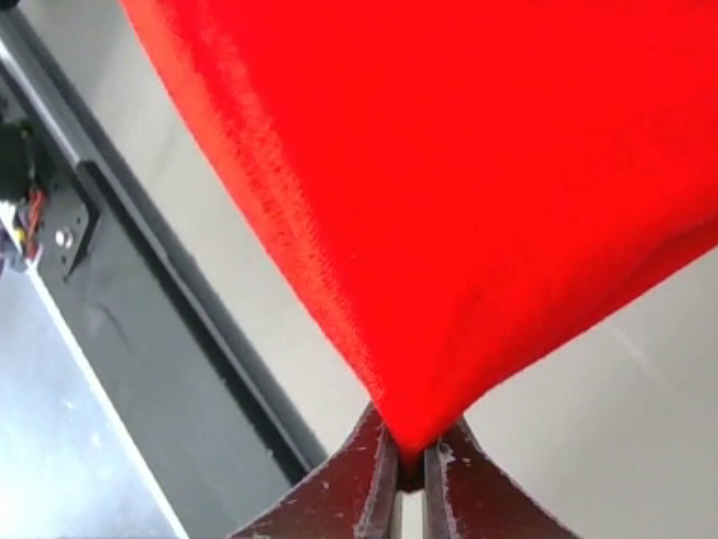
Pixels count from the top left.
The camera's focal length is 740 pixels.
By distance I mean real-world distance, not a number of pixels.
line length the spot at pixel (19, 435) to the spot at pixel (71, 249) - 0.211 m
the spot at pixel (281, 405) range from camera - 0.450 m
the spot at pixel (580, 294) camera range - 0.144 m
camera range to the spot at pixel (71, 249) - 0.579 m
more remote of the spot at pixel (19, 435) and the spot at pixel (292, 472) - the spot at pixel (19, 435)
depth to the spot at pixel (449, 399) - 0.127 m
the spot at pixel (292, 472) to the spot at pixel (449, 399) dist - 0.336 m
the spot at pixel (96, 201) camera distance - 0.559 m
